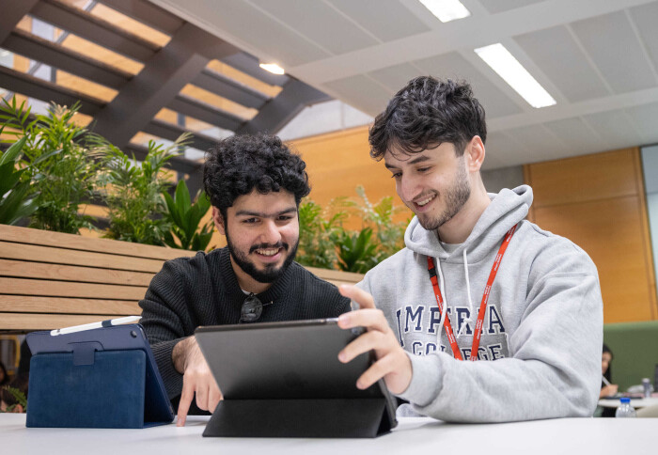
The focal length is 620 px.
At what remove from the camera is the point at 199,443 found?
0.81 m

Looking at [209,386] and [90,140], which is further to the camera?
[90,140]

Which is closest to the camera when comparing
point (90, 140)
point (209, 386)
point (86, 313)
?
point (209, 386)

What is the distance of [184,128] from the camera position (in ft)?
19.6

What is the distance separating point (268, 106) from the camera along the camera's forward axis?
6.61 meters

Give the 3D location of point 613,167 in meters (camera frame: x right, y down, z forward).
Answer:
(3.29, -0.69, 7.16)

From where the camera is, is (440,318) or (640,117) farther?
(640,117)

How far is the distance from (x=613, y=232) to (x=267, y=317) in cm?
642

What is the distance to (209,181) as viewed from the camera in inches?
71.5

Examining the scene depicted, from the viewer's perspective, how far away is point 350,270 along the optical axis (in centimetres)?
474

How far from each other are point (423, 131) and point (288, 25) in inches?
125

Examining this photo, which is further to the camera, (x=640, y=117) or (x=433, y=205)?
(x=640, y=117)

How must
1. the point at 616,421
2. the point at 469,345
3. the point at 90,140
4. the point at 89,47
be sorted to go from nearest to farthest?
the point at 616,421, the point at 469,345, the point at 90,140, the point at 89,47

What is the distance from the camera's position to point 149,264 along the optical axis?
3014 mm

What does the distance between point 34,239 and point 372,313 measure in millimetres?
2126

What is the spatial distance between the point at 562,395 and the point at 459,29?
3790 mm

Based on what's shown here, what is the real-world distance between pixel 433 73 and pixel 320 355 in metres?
4.66

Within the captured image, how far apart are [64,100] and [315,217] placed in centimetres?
213

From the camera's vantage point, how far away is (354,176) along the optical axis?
759 cm

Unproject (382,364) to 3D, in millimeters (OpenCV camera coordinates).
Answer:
(69, 178, 806)

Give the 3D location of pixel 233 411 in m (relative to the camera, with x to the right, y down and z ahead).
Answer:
(-0.14, 0.27, 0.92)

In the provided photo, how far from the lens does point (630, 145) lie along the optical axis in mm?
7004

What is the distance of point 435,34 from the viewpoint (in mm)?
4406
